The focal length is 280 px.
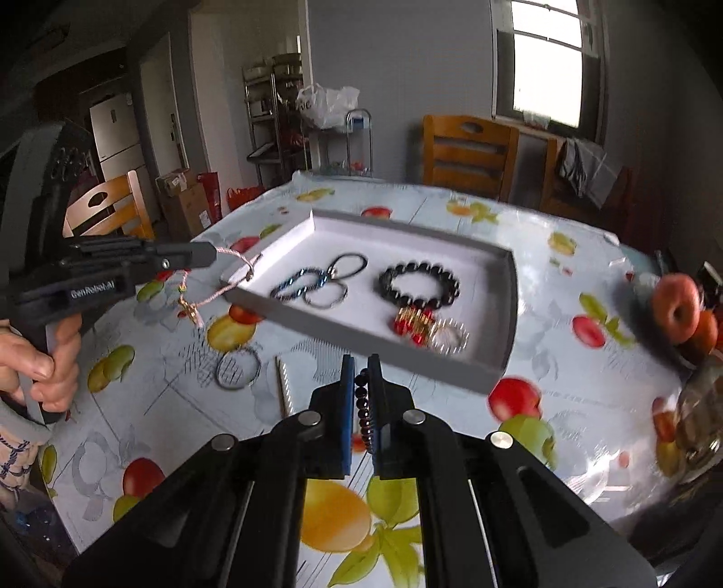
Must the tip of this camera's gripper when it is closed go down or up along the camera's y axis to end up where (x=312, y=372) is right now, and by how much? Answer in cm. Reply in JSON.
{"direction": "down", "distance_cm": 2.8}

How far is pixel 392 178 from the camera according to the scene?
1.304 meters

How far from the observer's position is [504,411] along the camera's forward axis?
18.7 cm

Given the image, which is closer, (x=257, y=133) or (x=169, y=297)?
(x=169, y=297)

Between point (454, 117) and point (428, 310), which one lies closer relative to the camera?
point (428, 310)

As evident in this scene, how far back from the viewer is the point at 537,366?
215 mm

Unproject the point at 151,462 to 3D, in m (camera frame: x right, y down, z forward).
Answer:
(-0.173, 0.139, 0.153)

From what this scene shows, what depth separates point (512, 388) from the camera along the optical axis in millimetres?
202

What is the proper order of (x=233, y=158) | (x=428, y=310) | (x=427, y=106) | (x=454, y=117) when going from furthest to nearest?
(x=233, y=158)
(x=427, y=106)
(x=454, y=117)
(x=428, y=310)

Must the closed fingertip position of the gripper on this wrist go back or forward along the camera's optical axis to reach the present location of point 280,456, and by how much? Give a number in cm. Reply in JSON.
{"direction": "back", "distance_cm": 6.9}

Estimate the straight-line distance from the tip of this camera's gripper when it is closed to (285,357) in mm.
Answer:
133

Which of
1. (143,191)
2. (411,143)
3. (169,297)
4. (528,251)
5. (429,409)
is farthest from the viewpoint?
(143,191)

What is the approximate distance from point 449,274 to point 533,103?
122.0 cm

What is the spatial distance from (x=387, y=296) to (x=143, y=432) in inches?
11.11

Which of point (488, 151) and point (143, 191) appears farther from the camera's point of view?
point (143, 191)

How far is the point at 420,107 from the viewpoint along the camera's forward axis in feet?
3.375

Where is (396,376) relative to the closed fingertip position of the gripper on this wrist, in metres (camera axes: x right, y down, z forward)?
(0.030, 0.030, 0.093)

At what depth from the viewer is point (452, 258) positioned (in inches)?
13.50

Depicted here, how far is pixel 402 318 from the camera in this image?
25.2cm

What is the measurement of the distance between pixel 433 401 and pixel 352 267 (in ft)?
0.638

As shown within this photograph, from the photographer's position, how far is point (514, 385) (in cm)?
20.4

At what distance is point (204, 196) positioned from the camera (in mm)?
1802

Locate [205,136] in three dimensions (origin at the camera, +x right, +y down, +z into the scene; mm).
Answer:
(-1231, -1293, 1725)

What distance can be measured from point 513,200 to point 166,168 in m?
3.345

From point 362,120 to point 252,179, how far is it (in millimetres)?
1720

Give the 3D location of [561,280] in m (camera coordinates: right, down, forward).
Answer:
(0.280, -0.022, 0.307)

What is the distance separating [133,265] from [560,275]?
454 mm
